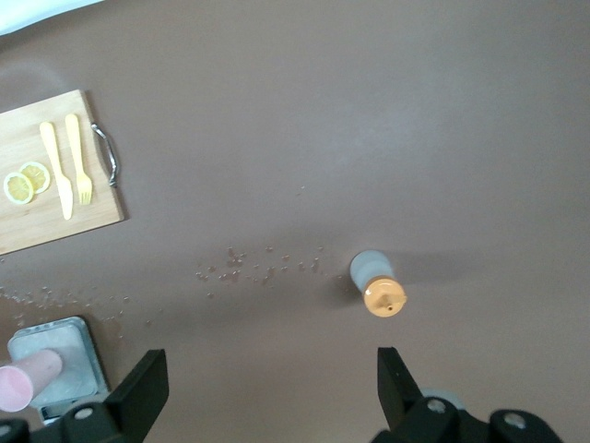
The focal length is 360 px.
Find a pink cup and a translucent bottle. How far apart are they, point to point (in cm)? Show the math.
Pink cup: at (25, 377), depth ≈ 57.0 cm
Translucent bottle: at (371, 269), depth ≈ 53.9 cm
Difference across the image ≈ 57.9 cm
Depth difference = 57.0 - 53.9 = 3.1 cm
Straight-line distance = sqrt(difference across the image^2 + depth difference^2) = sqrt(57.9^2 + 3.1^2) = 58.0 cm
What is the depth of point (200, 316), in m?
0.668
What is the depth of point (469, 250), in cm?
61.6
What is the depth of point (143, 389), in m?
0.125
